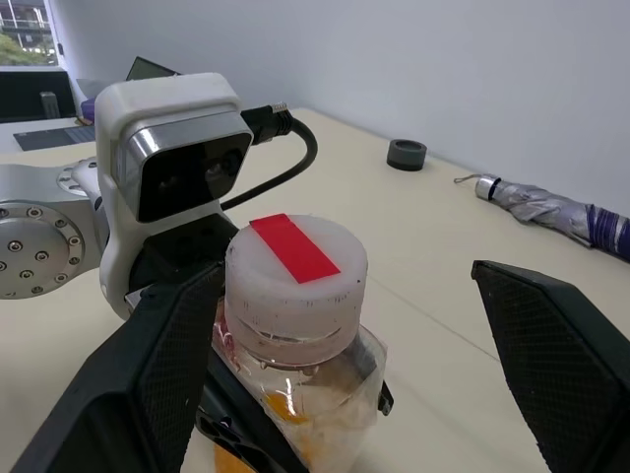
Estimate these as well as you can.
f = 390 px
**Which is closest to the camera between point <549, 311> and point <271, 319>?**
Point <549, 311>.

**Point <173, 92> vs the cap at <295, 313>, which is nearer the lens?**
The cap at <295, 313>.

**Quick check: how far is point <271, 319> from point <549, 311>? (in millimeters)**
Approx. 63 millimeters.

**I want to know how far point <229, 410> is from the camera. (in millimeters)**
Approx. 113 millimeters.

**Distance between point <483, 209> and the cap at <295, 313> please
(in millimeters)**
Approx. 527 millimeters.

